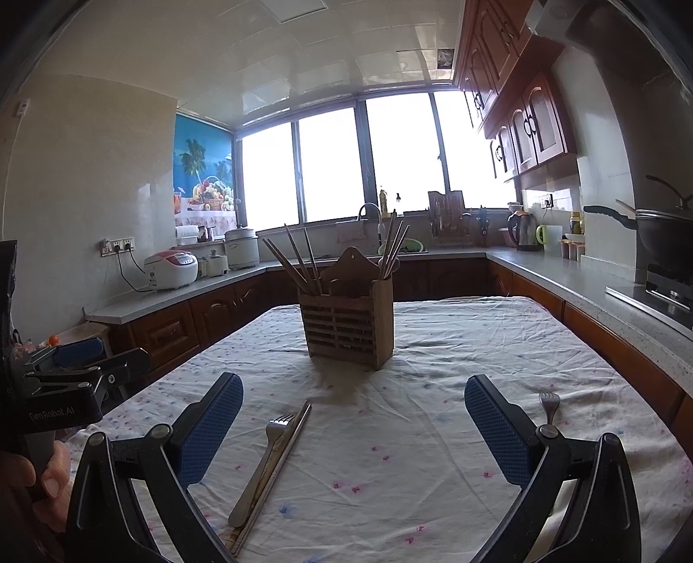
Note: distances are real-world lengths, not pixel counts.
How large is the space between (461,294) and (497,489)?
1.432 m

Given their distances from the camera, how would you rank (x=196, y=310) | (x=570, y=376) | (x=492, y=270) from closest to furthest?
(x=570, y=376)
(x=196, y=310)
(x=492, y=270)

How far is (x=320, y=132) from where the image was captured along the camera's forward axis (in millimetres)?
2180

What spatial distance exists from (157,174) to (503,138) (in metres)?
2.372

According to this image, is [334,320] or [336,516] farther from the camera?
[334,320]

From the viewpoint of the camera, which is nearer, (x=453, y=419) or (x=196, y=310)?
(x=453, y=419)

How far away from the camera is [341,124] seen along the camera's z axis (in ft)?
6.943

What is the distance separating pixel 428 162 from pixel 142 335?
2.324 metres

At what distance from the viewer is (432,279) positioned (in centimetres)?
151.1

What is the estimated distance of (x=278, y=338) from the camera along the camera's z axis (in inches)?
22.60

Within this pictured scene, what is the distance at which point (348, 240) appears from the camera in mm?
2137

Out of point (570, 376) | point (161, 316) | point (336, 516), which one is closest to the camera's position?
point (336, 516)

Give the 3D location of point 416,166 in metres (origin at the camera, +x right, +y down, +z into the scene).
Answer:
(0.551, -1.119, 2.053)

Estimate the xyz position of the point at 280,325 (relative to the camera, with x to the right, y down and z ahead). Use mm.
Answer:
(-183, 72, 662)

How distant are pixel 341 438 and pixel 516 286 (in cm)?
96.0

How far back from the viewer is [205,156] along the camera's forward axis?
1933 mm

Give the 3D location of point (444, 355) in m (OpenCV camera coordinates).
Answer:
(0.152, 0.096, 0.417)

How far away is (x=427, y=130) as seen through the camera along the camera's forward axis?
194.2 cm

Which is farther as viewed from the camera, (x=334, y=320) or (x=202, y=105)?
(x=202, y=105)

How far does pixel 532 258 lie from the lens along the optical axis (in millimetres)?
1036

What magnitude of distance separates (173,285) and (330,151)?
70.79 inches

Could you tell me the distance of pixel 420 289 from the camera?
1.545 metres

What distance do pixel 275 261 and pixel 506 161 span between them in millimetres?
1907
